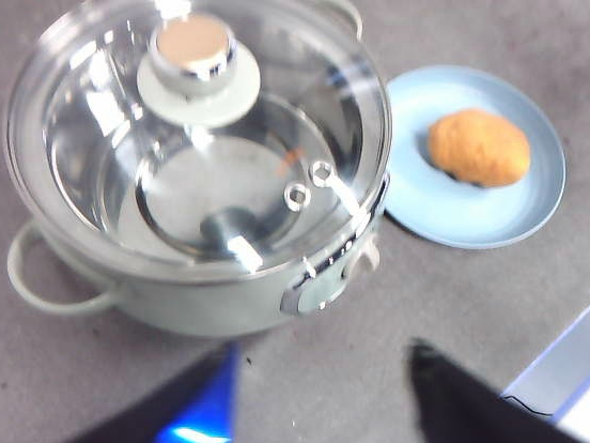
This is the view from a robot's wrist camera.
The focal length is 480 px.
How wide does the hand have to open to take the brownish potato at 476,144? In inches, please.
2.5
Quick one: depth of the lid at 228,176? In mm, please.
343
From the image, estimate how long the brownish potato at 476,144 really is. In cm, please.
9.2
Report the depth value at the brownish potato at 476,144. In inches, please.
17.0
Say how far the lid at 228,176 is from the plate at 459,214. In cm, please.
22.5
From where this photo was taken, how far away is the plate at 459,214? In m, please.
0.454
